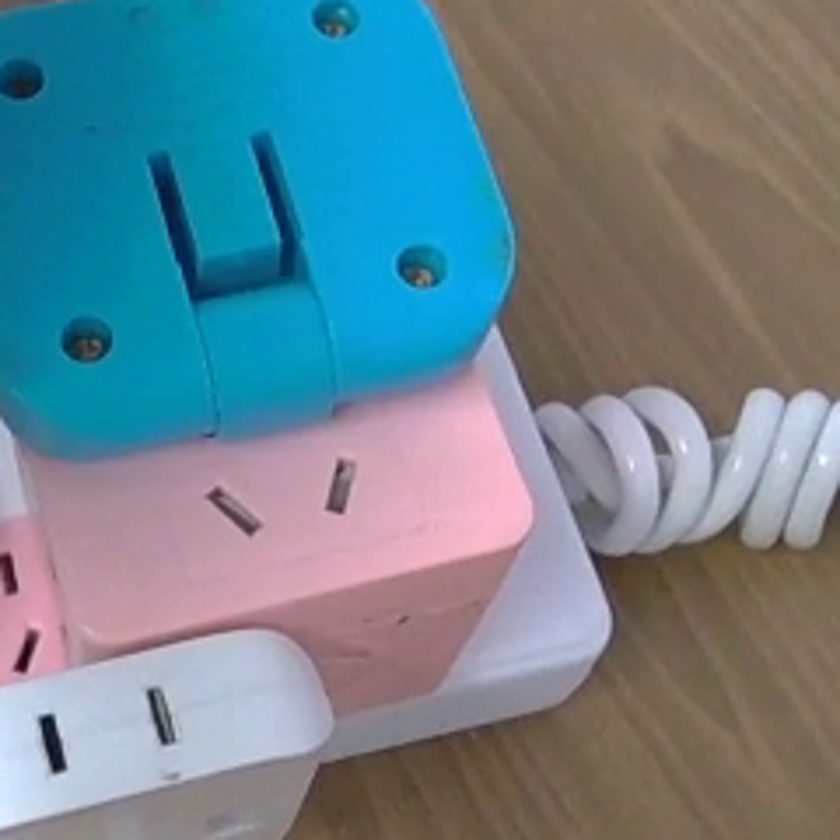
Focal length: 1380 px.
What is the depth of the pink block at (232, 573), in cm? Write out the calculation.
True span ~ 5.8 cm
Edges: (60, 606), (528, 519)
Span in pixels = sqrt((528 - 60)**2 + (606 - 519)**2) = 476 px
Depth = focal length * true span / span in pixels = 1380 * 5.8 / 476 = 16.8 cm
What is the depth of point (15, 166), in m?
0.161
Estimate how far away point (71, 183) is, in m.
0.161
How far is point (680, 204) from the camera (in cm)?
30.3
